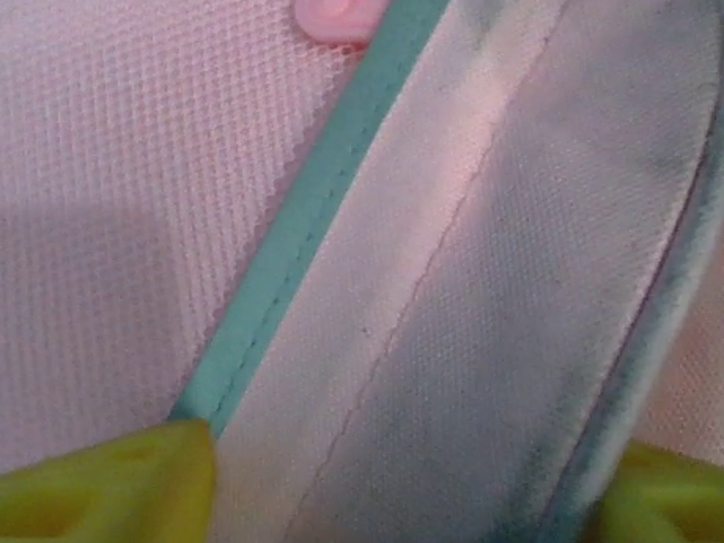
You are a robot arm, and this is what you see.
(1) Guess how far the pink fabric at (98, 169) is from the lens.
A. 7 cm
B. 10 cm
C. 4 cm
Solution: B
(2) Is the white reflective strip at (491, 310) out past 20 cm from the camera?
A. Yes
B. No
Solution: B
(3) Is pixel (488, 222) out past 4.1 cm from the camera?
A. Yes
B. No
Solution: A
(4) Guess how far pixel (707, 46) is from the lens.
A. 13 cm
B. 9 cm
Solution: B
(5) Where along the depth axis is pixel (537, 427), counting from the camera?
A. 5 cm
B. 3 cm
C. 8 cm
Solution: C
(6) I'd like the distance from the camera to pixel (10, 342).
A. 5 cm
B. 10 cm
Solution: B
